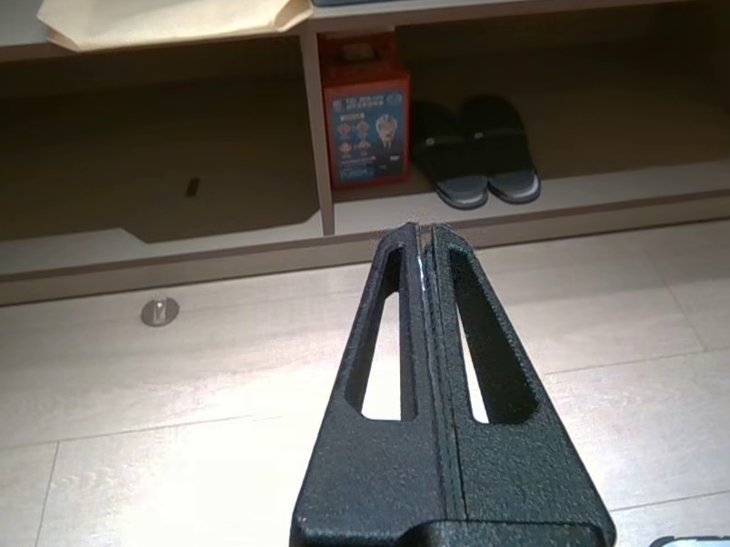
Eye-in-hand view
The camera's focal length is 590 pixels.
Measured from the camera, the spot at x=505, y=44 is 49.2 in away.
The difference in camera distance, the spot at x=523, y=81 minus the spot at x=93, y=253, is 10.7 in.
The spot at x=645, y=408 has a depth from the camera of 31.7 in.
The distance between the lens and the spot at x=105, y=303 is 37.3 in.
